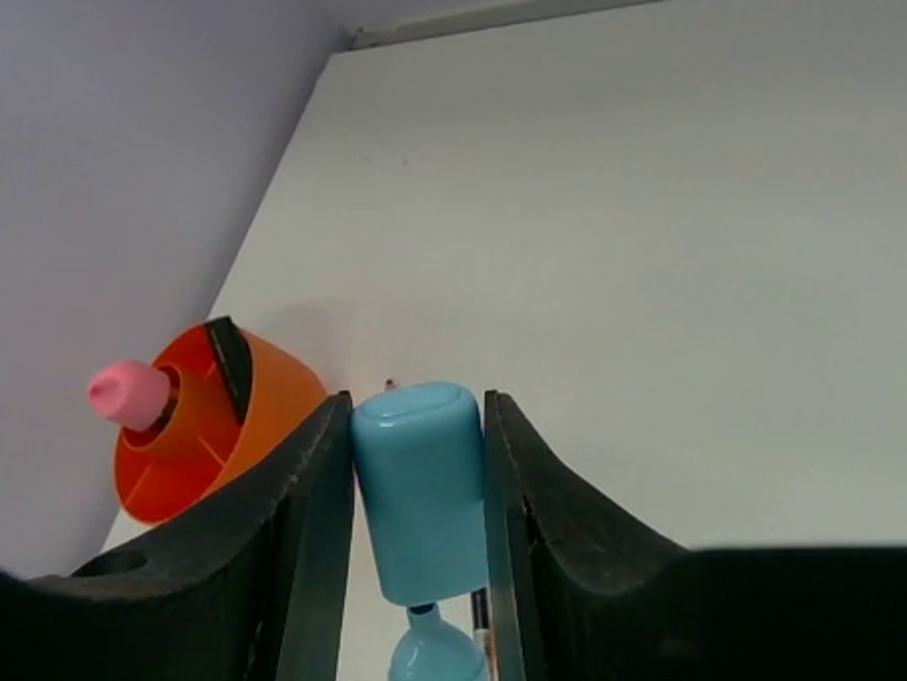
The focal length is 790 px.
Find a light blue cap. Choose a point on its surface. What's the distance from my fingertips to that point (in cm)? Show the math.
Where the fingertips would meet: at (420, 414), depth ≈ 14.9 cm
Light blue cap: at (415, 435), depth ≈ 13.8 cm
Forward = object depth - fingertip depth = 13.8 - 14.9 = -1.1 cm
Right of the fingertips ≈ 0.0 cm
Down from the fingertips ≈ 0.2 cm
Total distance = √(forward² + right² + down²) = √((-1.1)² + 0.0² + 0.2²) = 1.1 cm
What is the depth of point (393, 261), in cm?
62.9
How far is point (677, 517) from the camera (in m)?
0.41
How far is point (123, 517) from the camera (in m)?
0.70
